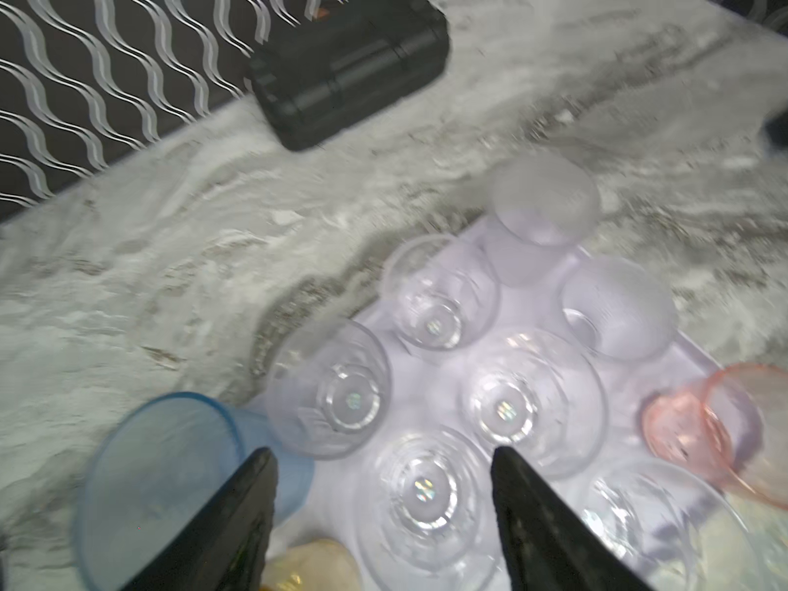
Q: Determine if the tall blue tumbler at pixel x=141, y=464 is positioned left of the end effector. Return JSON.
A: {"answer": true}
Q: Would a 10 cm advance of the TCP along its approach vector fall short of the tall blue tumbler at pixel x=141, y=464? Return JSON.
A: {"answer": false}
